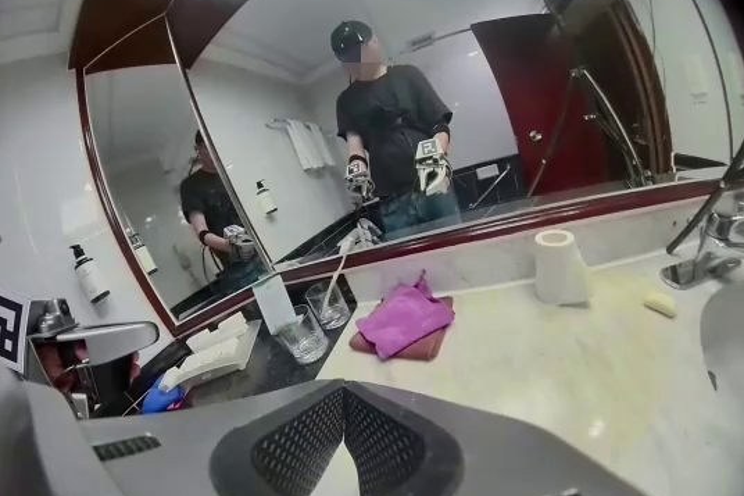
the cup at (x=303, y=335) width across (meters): 0.076
